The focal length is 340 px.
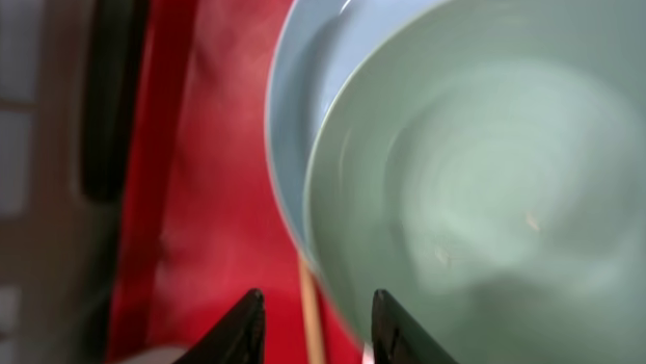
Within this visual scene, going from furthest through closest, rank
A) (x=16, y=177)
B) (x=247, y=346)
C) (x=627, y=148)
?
(x=16, y=177), (x=627, y=148), (x=247, y=346)

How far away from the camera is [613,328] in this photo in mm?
117

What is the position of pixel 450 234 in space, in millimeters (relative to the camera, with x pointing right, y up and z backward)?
(52, -21, -138)

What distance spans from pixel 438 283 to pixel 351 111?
7.9 cm

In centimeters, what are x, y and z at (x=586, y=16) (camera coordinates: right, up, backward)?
(8.9, 5.6, -11.5)

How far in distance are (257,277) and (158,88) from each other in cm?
10.9

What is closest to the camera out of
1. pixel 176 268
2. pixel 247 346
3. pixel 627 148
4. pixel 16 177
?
pixel 247 346

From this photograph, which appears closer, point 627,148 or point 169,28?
point 627,148

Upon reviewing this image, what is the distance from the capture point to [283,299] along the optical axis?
170 mm

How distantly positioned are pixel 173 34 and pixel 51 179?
0.09m

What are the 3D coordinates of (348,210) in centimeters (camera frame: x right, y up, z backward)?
(1.0, -1.1, -13.5)

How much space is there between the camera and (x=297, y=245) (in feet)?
0.53

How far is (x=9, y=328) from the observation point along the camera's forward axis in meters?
0.16

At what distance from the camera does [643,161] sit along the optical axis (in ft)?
0.38

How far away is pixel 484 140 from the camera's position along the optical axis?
5.14 inches

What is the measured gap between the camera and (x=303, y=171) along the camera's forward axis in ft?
0.49

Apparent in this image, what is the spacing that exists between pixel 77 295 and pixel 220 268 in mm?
88

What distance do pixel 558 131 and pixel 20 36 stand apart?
0.688 ft

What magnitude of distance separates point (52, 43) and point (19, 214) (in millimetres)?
78

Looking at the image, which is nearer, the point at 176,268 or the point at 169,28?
the point at 169,28

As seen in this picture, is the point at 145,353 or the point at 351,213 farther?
the point at 145,353

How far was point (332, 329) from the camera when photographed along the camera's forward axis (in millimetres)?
162

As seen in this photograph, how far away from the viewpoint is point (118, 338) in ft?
0.65
